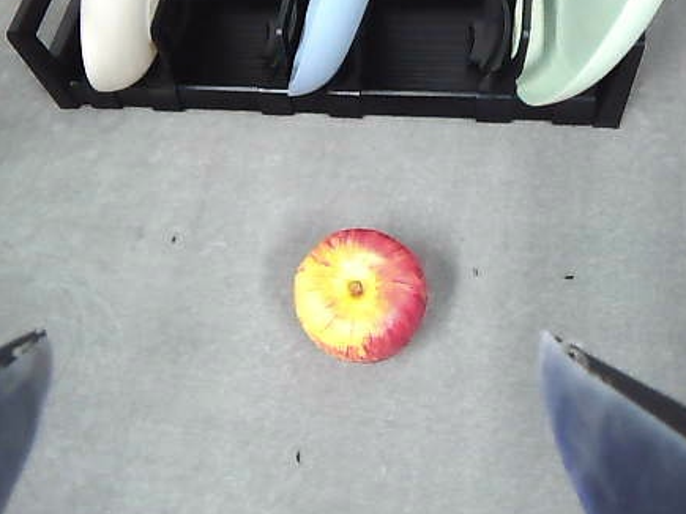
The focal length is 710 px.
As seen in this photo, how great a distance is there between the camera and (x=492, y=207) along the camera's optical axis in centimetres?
44.9

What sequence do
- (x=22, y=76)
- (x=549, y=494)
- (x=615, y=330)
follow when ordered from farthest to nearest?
(x=22, y=76), (x=615, y=330), (x=549, y=494)

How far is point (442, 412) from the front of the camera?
400 mm

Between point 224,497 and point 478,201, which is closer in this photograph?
point 224,497

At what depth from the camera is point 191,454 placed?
1.332ft

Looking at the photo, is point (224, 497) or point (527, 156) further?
point (527, 156)

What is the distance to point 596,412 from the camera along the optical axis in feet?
0.369

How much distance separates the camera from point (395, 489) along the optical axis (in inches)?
15.20

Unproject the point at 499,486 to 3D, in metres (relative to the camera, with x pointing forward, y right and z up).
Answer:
(0.381, 0.080, -0.118)

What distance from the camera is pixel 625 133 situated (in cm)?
46.0

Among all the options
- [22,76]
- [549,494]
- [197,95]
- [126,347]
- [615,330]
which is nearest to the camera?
[549,494]

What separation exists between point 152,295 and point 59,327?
61 mm

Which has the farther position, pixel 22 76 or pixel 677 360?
pixel 22 76

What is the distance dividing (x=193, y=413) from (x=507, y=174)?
0.244m

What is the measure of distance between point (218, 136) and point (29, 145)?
14.5 cm

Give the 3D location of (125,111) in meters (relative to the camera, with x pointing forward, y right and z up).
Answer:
(0.520, -0.163, 0.109)

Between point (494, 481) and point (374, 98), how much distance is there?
0.250 m

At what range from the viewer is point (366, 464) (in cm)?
39.3

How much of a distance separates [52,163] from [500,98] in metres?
0.318

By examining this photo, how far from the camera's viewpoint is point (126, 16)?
40.4 cm

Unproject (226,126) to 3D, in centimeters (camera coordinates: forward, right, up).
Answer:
(50.3, -8.4, 9.4)

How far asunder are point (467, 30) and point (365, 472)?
1.019 feet

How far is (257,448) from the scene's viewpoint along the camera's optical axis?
0.403 m
